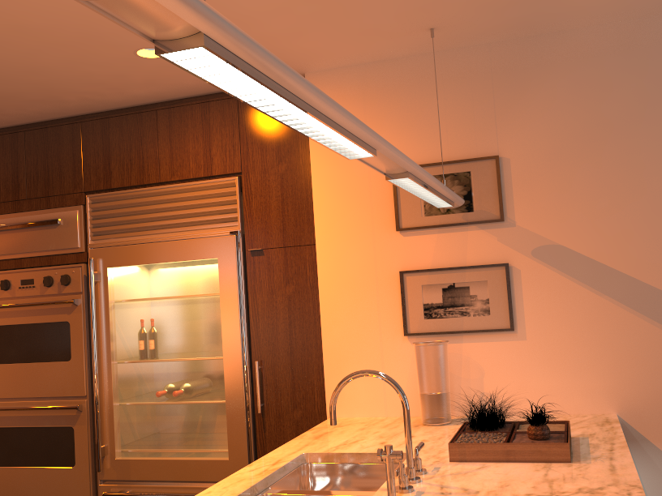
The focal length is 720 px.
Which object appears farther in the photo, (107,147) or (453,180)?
(107,147)

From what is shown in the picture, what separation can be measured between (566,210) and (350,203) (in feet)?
3.25

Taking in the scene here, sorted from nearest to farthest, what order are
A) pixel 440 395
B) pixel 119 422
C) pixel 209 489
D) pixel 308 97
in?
pixel 308 97 < pixel 209 489 < pixel 440 395 < pixel 119 422

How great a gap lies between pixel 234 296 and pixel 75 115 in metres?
1.42

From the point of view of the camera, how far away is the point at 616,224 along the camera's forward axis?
306 cm

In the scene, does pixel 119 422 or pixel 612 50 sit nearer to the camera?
pixel 612 50

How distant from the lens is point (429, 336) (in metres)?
3.29

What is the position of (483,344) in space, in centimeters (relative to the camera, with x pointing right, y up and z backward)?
(68, -43, -321)

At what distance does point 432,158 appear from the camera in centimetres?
332

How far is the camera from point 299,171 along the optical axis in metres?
3.57

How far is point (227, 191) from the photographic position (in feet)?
12.1

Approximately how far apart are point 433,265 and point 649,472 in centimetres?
125

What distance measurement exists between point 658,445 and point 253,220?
6.89 feet

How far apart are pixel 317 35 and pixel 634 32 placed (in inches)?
53.5

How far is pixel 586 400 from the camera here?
121 inches

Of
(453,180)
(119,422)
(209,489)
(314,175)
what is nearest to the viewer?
(209,489)

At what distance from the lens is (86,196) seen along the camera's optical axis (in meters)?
3.95

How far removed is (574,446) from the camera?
2483mm

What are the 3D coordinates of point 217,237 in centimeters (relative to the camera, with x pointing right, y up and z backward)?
(-58, 5, -367)

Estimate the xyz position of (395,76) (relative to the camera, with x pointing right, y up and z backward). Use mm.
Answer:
(305, 812, -3393)

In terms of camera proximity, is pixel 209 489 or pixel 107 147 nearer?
pixel 209 489

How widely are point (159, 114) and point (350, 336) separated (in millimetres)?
1569

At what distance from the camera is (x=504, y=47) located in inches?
128
